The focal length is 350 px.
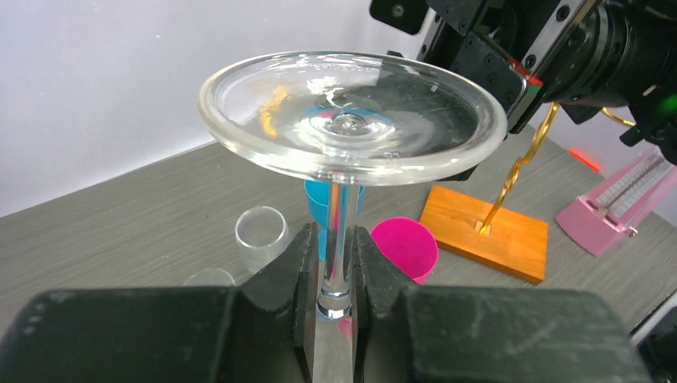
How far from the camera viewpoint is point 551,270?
571 mm

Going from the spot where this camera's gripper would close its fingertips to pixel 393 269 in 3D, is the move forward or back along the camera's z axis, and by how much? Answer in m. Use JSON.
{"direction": "back", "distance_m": 0.055}

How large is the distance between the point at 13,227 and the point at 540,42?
2.629 ft

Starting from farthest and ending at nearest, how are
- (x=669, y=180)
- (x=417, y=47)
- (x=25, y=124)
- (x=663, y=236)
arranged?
1. (x=417, y=47)
2. (x=663, y=236)
3. (x=25, y=124)
4. (x=669, y=180)

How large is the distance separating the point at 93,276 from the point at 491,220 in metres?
0.67

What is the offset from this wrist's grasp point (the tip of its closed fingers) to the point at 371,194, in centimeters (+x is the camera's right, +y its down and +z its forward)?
(6.7, -1.5, 51.5)

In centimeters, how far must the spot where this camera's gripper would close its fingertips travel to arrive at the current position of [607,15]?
17.8

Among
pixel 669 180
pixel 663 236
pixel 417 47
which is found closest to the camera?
pixel 669 180

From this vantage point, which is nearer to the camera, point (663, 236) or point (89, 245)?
point (89, 245)

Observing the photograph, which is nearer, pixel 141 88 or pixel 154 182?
pixel 141 88

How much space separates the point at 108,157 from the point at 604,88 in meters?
0.75

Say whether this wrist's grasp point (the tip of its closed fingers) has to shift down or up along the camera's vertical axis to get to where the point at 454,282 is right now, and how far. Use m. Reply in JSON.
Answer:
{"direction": "down", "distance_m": 0.126}

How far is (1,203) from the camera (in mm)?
603

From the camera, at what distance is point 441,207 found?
2.043 feet

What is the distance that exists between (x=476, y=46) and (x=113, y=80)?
61.3 cm

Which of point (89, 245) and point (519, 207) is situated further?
point (519, 207)

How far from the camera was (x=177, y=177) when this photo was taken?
678 mm

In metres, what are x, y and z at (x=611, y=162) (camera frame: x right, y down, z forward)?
(0.570, -0.063, 0.714)

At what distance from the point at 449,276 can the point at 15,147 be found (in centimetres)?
73.9

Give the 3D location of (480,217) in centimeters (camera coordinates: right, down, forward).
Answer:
(25.2, 4.4, 61.1)

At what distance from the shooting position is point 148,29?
554 millimetres

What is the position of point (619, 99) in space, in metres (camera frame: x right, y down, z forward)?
(0.167, -0.055, 0.203)

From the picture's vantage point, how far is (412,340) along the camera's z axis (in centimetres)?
3.4

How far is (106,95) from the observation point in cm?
58.3

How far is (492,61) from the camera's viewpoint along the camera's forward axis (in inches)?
6.32

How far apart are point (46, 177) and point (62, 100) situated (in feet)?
0.52

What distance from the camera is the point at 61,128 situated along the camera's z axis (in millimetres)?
578
